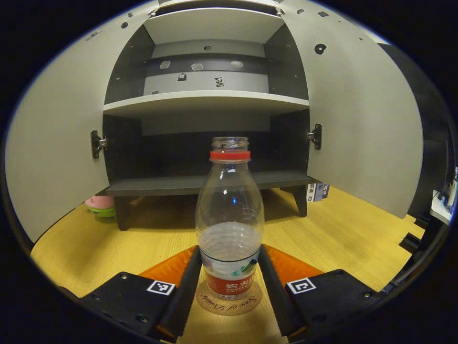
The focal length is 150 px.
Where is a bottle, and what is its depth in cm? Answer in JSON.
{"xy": [230, 203], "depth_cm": 10.4}
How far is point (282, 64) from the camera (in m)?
0.358
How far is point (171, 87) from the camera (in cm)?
45.5
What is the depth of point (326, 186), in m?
0.432
